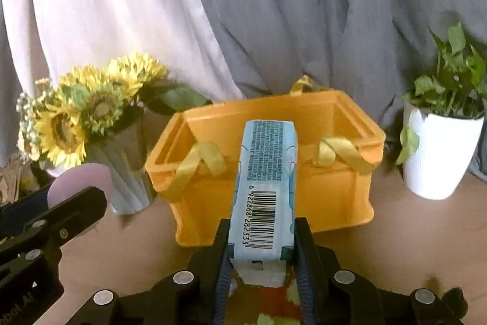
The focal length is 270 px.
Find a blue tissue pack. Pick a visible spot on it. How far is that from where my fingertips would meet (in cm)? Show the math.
Where the fingertips would meet: at (264, 228), depth ~ 12.9 cm
Blue tissue pack: at (265, 190), depth ~ 10.4 cm
Forward = object depth - fingertip depth = 10.4 - 12.9 = -2.5 cm
Right of the fingertips ~ 0.0 cm
Down from the fingertips ~ -2.2 cm
Total distance = sqrt(forward**2 + right**2 + down**2) = sqrt((-2.5)**2 + 0.0**2 + (-2.2)**2) = 3.3 cm
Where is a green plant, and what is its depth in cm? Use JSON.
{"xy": [457, 80], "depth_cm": 29.5}
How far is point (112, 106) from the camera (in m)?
0.304
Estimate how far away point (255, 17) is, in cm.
39.1
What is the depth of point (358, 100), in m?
0.450
